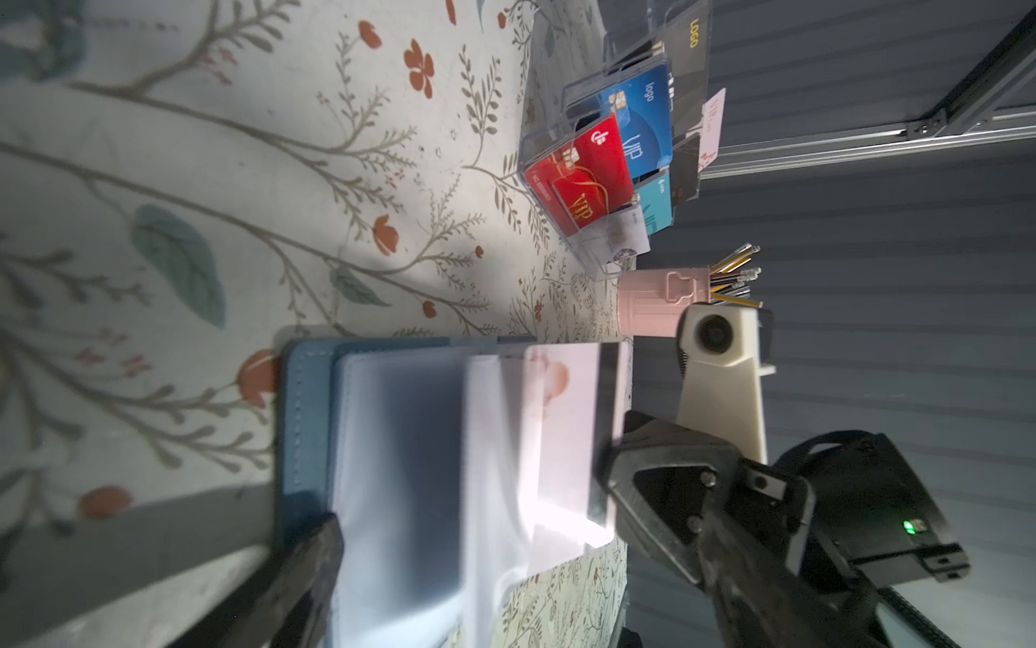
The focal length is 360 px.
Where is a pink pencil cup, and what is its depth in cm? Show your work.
Position in the image: (656, 293)
Endpoints: (663, 269), (663, 336)
Apparent size = 336 - 269 = 67 px
True size ≈ 8.6 cm
Distance from the camera = focal length · true size / apparent size = 360 · 8.6 / 67 = 46.2 cm
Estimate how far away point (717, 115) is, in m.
0.290
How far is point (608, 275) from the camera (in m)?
0.450
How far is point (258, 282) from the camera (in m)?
0.083
